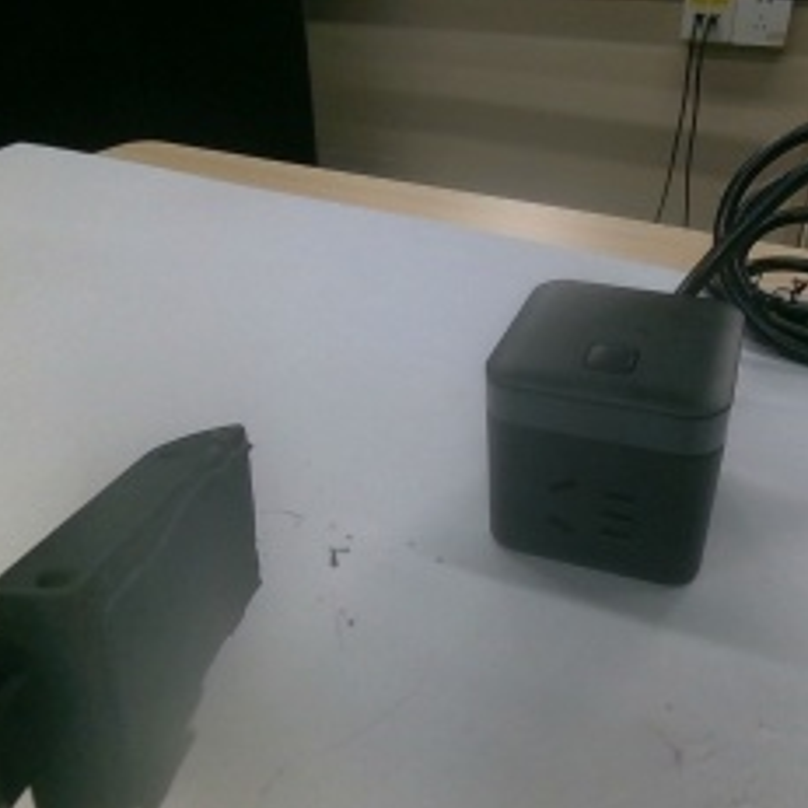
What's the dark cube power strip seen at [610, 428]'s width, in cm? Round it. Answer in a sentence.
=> The breadth of the dark cube power strip seen at [610, 428] is about 6 cm.
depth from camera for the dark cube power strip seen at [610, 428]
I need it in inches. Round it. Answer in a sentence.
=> The range from the camera to the dark cube power strip seen at [610, 428] is 7 in.
